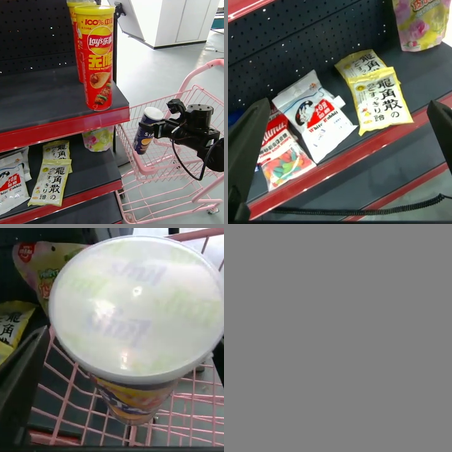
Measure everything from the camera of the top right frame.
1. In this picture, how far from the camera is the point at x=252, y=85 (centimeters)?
Around 59.4 cm
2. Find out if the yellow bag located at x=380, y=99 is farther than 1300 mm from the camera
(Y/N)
N
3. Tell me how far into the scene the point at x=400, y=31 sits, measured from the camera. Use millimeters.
Around 613 mm
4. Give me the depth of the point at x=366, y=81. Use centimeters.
Around 58.4 cm
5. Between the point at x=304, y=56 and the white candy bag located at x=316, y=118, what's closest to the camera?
The white candy bag located at x=316, y=118
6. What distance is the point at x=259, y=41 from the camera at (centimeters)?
Around 52.7 cm
